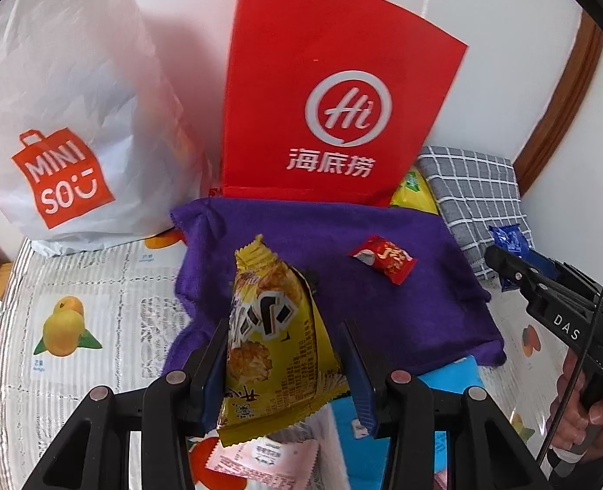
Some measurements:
Q: Which is the more faraway one, the small red candy located at (384, 258) or the yellow snack packet located at (275, 347)?
A: small red candy
Q: Give an estimate of the distance between the purple cloth located at (336, 260) and the red paper bag located at (336, 86). Report lengths in cm.
A: 18.6
Q: depth of the red paper bag located at (336, 86)
Report lengths in cm.
A: 20.7
Q: Estimate the camera's range to the purple cloth located at (336, 260). Report lengths in cm.
A: 30.4
